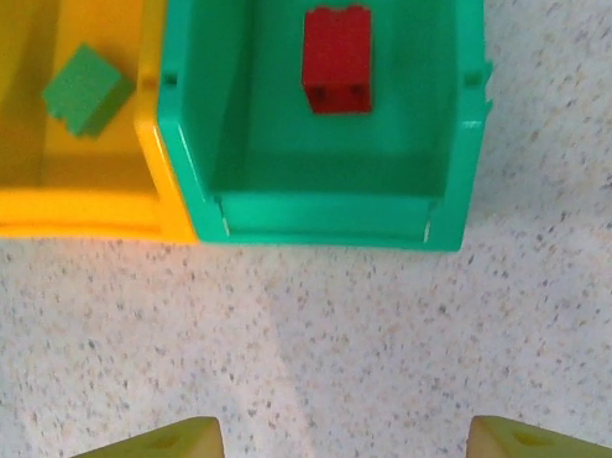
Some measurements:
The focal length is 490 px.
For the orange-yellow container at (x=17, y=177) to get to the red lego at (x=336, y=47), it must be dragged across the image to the right.
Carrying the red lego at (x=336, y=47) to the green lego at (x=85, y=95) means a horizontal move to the left in the frame.
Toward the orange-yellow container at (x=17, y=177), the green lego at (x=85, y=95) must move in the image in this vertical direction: down.
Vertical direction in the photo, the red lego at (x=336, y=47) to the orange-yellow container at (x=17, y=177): down.
